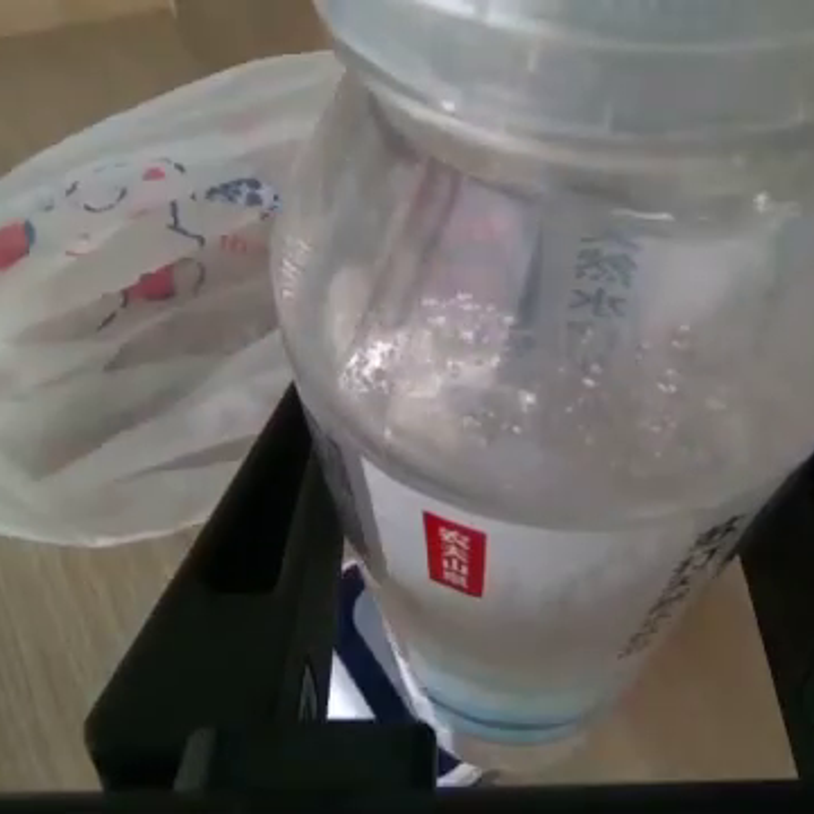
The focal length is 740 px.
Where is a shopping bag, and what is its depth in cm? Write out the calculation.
Pixel: (32, 340)
Edge pixels: (25, 161), (146, 536)
Span in pixels = √((146 − 25)² + (536 − 161)²) = 394 px
True span ≈ 18.6 cm
Depth = focal length × true span / span in pixels = 740 × 18.6 / 394 = 34.9 cm
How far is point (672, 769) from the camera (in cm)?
32.6
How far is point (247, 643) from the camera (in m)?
0.075
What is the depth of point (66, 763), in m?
0.299
